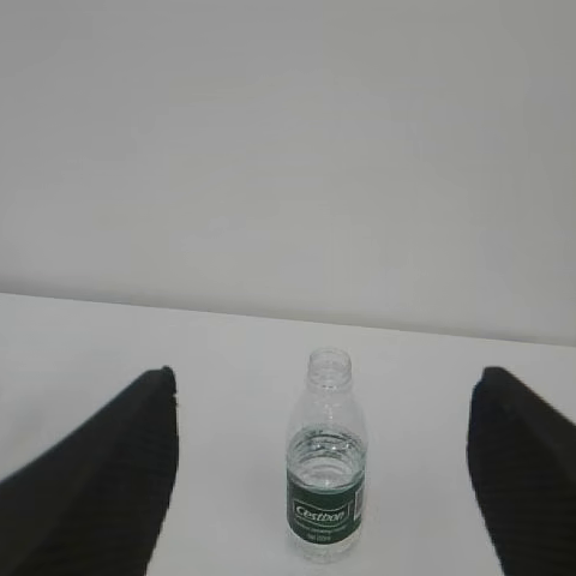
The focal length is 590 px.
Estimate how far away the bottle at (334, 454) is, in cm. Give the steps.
True size ~ 5.9 cm
Opposite edges: (285, 454), (366, 454)
Apparent size = 366 - 285 = 81 px
Distance = focal length * true size / apparent size = 590 * 5.9 / 81 = 43.0 cm
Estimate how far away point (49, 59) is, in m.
0.641
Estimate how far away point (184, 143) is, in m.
0.666
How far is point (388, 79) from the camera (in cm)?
59.8
